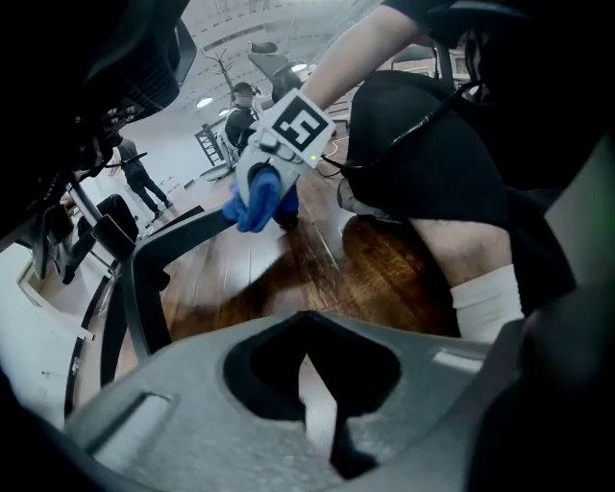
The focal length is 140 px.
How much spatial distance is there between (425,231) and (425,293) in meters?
0.09

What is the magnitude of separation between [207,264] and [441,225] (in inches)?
18.77

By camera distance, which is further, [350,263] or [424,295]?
[350,263]

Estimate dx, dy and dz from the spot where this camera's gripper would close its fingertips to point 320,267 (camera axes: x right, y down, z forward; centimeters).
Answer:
(1.4, -1.2, 13.0)

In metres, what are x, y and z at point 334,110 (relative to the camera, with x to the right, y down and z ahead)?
(0.480, -2.310, 1.962)

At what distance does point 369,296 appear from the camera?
18.3cm

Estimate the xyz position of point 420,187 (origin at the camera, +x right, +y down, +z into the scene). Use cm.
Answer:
(12.1, -5.9, 12.6)

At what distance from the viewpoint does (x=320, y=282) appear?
0.721ft

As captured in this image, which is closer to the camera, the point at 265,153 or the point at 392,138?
the point at 392,138

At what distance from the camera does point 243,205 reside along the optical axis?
0.745 ft

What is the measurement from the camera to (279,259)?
0.920ft

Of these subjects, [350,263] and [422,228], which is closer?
[422,228]

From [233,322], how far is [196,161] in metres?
3.95

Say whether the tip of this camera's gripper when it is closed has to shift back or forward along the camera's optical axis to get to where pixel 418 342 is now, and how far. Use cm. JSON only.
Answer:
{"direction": "back", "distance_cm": 6.0}

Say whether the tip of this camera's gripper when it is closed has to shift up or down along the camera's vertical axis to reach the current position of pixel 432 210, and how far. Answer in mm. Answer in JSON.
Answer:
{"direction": "up", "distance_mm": 86}

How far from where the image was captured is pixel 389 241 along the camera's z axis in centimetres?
23.1

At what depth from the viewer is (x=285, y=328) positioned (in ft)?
0.24

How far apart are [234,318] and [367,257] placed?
0.25 meters

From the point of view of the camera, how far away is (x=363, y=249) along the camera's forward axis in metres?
0.24

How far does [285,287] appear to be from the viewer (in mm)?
233

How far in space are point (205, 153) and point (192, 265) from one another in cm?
359.1

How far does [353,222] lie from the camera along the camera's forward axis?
289 millimetres

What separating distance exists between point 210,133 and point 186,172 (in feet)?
3.53

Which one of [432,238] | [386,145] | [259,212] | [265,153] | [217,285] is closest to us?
[432,238]

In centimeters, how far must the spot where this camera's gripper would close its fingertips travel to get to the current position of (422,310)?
14.6

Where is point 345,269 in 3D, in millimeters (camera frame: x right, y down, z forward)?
(61, 42, 223)

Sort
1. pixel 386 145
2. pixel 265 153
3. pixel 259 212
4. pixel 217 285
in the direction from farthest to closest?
pixel 217 285
pixel 259 212
pixel 265 153
pixel 386 145
